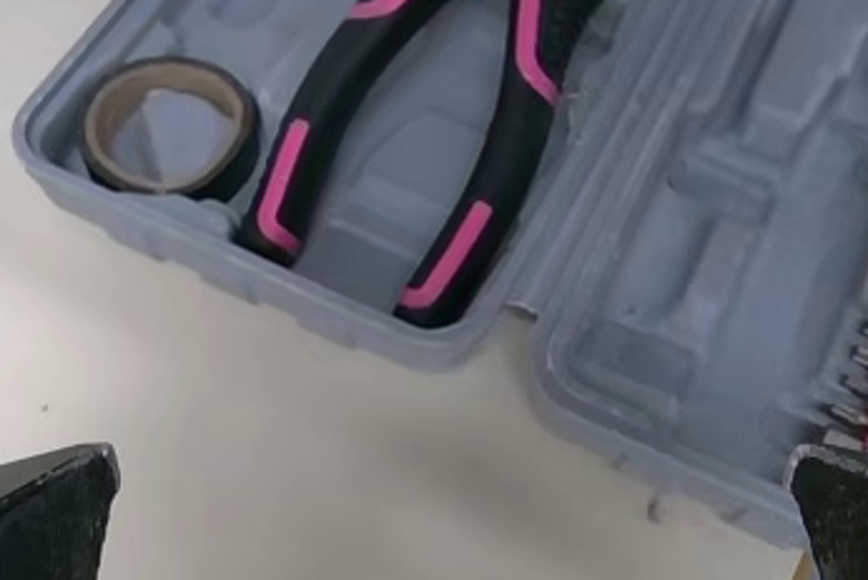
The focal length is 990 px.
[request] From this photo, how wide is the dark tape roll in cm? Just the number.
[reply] 4.1
